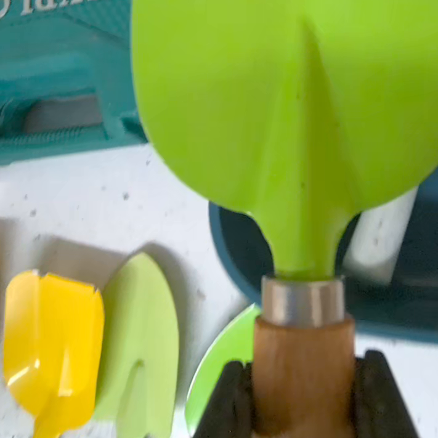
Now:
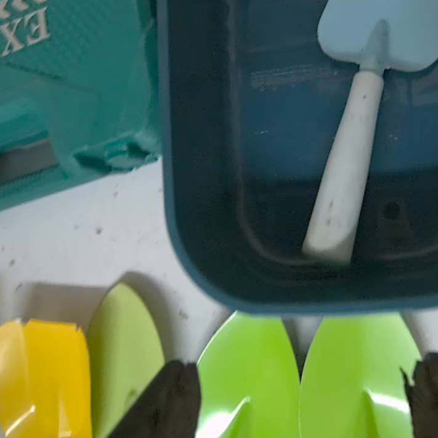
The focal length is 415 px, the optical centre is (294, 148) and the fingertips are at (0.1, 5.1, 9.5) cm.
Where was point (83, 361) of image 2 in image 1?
[97, 324]
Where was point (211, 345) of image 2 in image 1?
[227, 332]
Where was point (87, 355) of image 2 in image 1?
[102, 318]
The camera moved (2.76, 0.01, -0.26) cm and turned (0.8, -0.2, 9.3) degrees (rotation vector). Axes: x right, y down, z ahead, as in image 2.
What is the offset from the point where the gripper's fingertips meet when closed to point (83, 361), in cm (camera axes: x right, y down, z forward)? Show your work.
In image 1: (97, 324)
Lens distortion: small
Without the rotation = (97, 324) rotated by (-0.8, 0.2, -9.3) degrees = (129, 360)
Shift in x = 129 − 83 = 46 px
Pixels from centre = 129 − 294 = -165 px
Depth = (focal length × move right − pixels from centre × move ahead) ÷ shift = (415 × 2.76 − (-165) × (-0.26)) ÷ 46 = (1145.4 − 42.9) ÷ 46 = 1102.5 ÷ 46 = 24.0 cm
Right of the camera ≈ -12.2 cm
Down from the camera ≈ 11.6 cm
Offset = (right, down, depth) − fingertips = (-12.2, 11.6, 24.0) − (0.1, 5.1, 9.5) = (-12.3, 6.5, 14.5) cm
Between the fingers? no
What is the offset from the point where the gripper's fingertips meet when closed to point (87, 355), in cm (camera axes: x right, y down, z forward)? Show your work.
In image 1: (102, 318)
Lens distortion: small
Without the rotation = (102, 318) rotated by (-0.8, 0.2, -9.3) degrees = (133, 353)
Shift in x = 133 − 87 = 46 px
Pixels from centre = 133 − 294 = -161 px
Depth = (focal length × move right − pixels from centre × move ahead) ÷ shift = (415 × 2.76 − (-161) × (-0.26)) ÷ 46 = (1145.4 − 41.86) ÷ 46 = 1103.54 ÷ 46 = 24.0 cm
Right of the camera ≈ -12.0 cm
Down from the camera ≈ 11.2 cm
Offset = (right, down, depth) − fingertips = (-12.0, 11.2, 24.0) − (0.1, 5.1, 9.5) = (-12.1, 6.1, 14.5) cm
Between the fingers? no
